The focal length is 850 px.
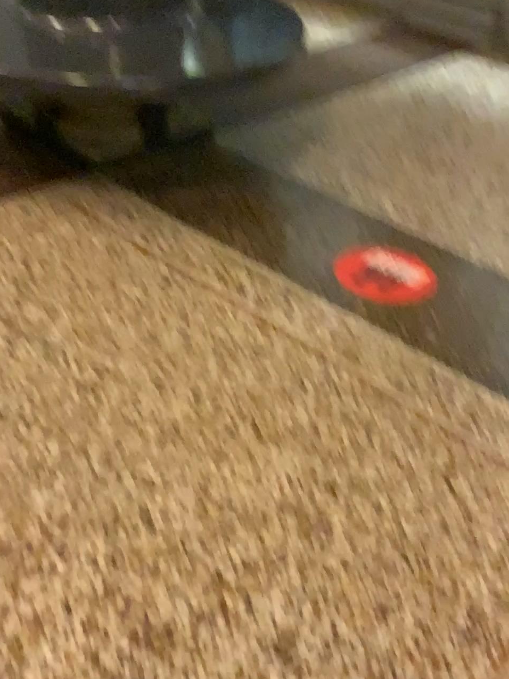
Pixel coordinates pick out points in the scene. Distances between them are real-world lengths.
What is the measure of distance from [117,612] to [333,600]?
38 cm

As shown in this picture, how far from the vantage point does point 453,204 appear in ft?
9.54

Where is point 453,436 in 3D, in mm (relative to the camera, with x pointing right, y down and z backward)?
(449, 219, -1917)

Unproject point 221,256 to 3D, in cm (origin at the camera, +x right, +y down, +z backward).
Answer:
(-10, -24, -251)

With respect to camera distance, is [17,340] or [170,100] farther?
[170,100]

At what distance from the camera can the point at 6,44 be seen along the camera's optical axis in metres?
2.54

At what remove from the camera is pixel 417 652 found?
1.45m

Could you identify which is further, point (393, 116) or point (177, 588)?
point (393, 116)

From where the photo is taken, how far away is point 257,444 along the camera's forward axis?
1853 millimetres

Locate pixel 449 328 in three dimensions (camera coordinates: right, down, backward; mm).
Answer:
(522, -29, -2276)

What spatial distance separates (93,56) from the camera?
2521mm

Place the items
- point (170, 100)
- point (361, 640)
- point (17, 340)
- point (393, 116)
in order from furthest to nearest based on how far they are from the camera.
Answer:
point (393, 116)
point (170, 100)
point (17, 340)
point (361, 640)

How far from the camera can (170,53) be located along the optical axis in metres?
2.60

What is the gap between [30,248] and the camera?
2.47m

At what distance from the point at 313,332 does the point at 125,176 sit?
1.05m

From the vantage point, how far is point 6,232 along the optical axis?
2533mm

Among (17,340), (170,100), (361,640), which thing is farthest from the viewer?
(170,100)

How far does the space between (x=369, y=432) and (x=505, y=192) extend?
4.83ft

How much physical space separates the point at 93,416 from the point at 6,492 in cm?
28

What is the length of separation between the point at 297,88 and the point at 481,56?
1.19 metres

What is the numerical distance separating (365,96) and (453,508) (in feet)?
8.19

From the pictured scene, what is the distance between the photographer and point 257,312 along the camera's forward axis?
229 cm

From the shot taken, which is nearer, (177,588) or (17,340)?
(177,588)
